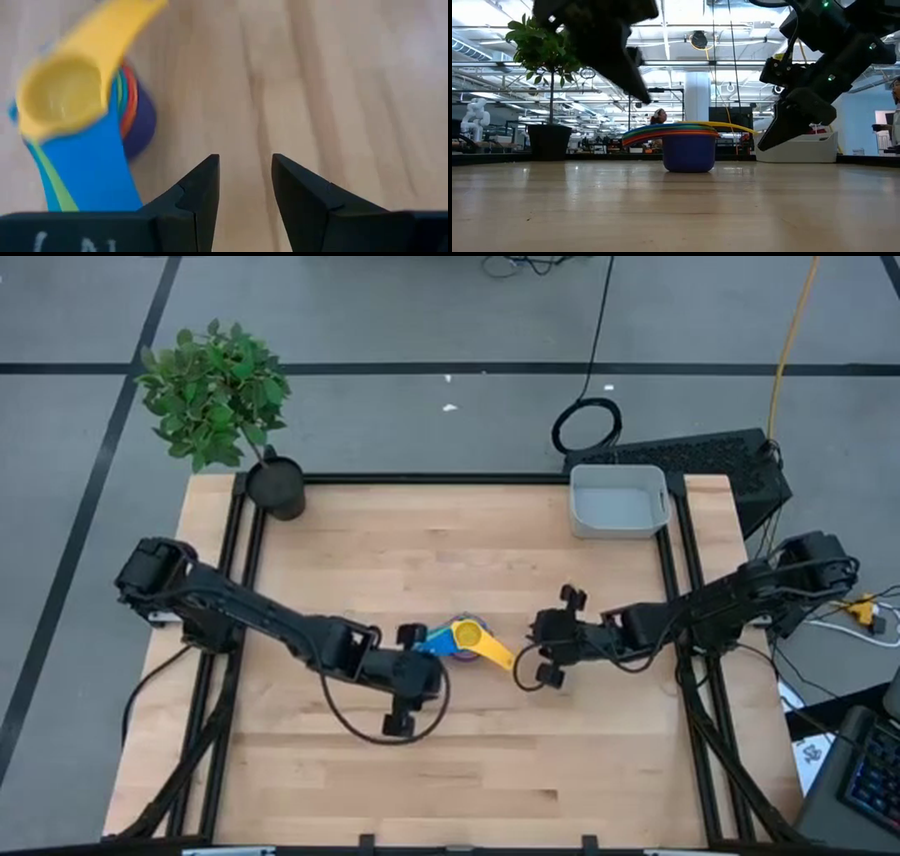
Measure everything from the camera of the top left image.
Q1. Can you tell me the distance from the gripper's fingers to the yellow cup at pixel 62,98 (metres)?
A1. 0.127 metres

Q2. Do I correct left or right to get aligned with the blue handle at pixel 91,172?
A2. Left

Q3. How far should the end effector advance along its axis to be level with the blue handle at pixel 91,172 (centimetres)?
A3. 1.6 centimetres

